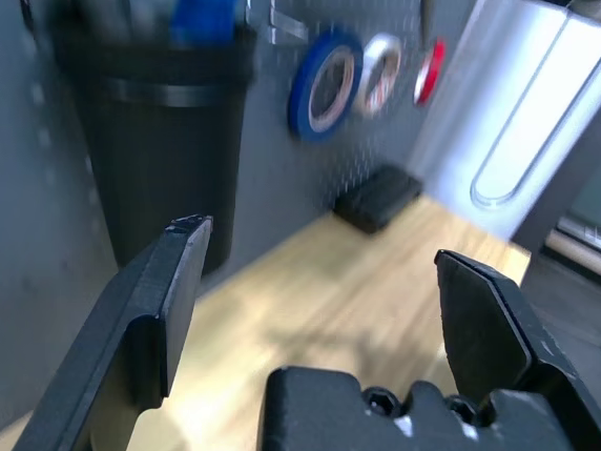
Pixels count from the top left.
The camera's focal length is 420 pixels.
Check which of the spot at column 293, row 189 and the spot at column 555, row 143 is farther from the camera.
the spot at column 555, row 143
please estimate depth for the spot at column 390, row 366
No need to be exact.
0.44 meters
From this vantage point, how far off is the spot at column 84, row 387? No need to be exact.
0.06 meters
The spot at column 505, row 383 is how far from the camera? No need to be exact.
0.09 meters
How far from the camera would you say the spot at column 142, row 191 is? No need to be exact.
0.20 meters
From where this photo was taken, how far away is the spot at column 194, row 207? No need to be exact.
0.21 meters
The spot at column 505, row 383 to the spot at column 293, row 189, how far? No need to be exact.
0.40 meters
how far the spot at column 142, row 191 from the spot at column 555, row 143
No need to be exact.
0.99 meters
